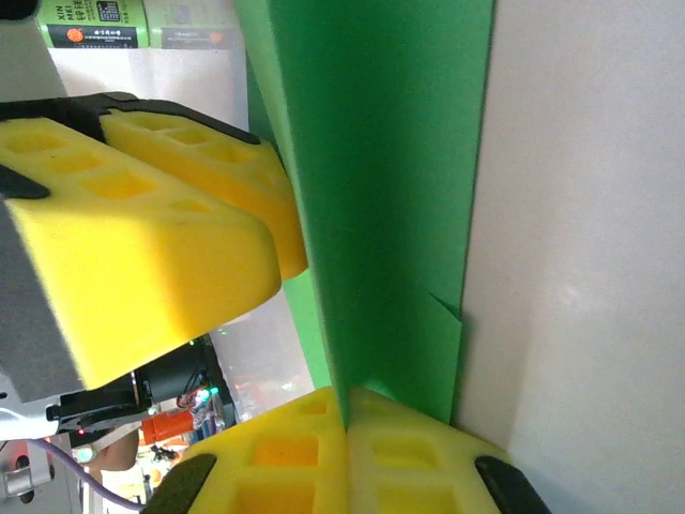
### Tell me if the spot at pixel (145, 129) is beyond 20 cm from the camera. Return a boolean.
False

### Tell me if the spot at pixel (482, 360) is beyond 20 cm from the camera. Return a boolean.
False

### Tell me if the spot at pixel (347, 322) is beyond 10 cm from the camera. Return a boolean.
False

